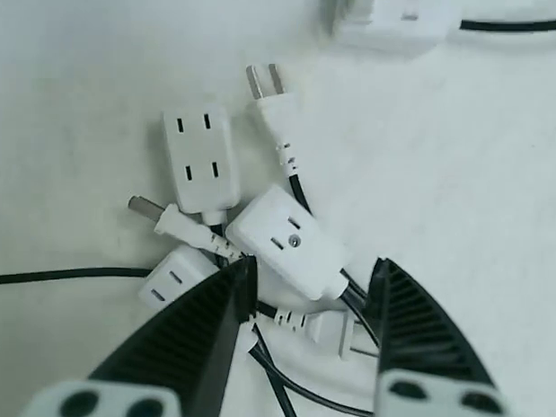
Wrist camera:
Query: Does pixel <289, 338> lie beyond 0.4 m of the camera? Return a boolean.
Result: false
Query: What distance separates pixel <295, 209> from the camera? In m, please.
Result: about 0.177 m
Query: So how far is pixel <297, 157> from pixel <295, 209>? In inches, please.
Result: about 1.3 in
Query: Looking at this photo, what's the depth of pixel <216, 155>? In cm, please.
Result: about 18.3 cm
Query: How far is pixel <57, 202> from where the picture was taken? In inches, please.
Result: about 7.8 in
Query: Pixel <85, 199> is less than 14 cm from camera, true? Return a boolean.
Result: false
